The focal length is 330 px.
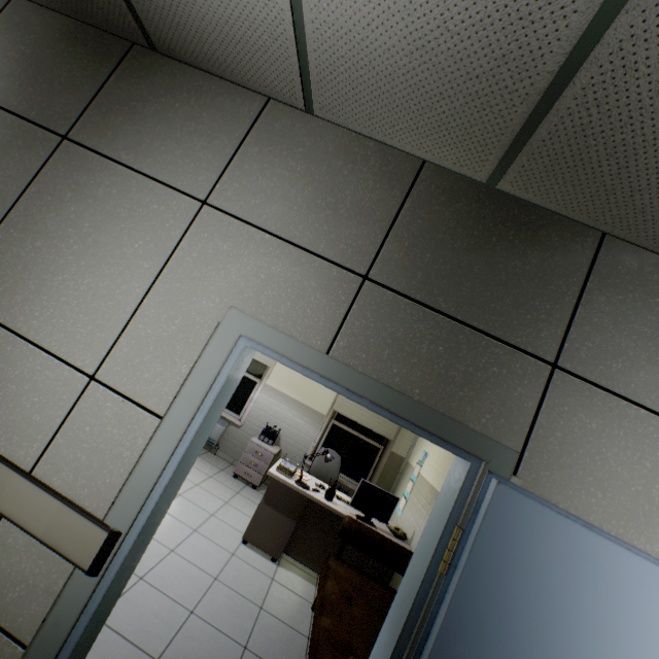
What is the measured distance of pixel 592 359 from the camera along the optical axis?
1445 mm

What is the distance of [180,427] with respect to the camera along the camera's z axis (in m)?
1.44

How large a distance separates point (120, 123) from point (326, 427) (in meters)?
5.55

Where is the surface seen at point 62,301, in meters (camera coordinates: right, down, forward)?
(-1.31, -0.14, 1.62)

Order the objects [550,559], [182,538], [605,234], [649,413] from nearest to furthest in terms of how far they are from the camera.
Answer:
[550,559] < [649,413] < [605,234] < [182,538]

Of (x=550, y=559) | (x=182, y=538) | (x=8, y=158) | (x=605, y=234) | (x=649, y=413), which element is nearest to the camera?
(x=550, y=559)

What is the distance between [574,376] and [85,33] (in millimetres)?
3232

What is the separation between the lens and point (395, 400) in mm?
1418

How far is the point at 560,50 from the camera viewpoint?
1.01m

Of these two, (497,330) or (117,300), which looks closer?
(497,330)

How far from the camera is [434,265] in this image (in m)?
1.57

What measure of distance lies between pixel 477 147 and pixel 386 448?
5595 millimetres

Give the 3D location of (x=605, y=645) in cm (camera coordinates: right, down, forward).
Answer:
(93, 106, 111)

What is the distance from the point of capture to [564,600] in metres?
1.15

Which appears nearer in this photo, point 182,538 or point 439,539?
point 439,539

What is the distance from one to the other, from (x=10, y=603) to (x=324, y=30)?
8.68 ft

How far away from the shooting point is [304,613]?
3285mm

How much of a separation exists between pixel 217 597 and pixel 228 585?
0.22 m

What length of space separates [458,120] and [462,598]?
1.86 meters

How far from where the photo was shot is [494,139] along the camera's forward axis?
54.2 inches

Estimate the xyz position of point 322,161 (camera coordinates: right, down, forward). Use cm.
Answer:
(-3, -87, 171)

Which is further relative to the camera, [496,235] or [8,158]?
[8,158]

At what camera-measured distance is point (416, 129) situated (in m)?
1.51
